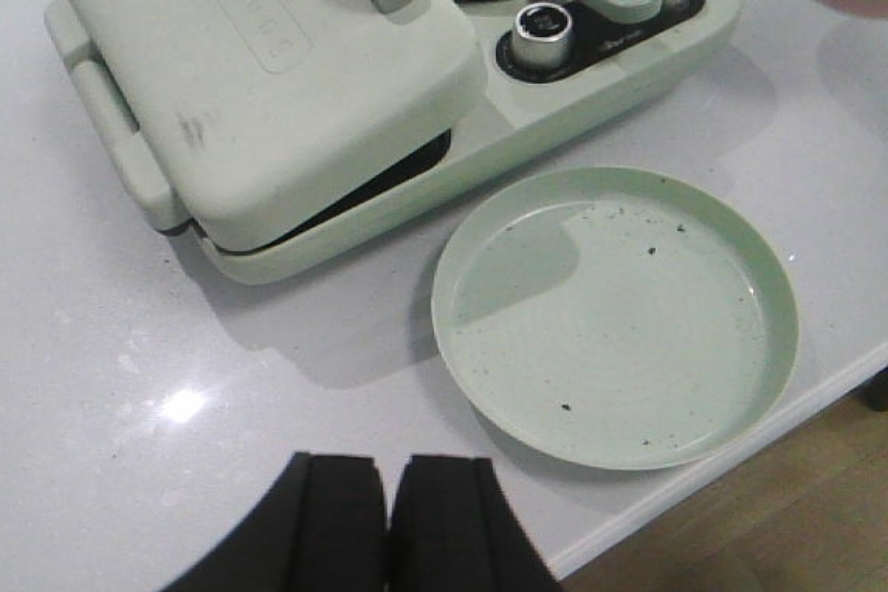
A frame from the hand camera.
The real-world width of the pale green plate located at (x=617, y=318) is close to 18 centimeters.
